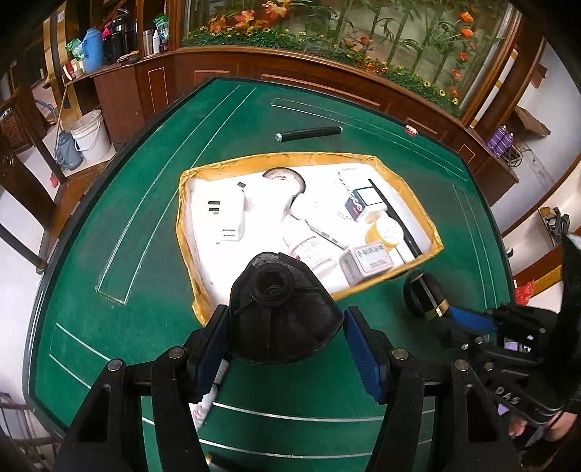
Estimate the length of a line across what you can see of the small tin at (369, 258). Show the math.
Actual size ≈ 5.4 cm
Edges: (342, 271), (387, 251)
Apparent size = √((387 − 342)² + (271 − 251)²) = 49 px
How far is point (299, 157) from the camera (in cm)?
28.5
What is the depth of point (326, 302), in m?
0.115
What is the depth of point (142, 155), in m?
0.292
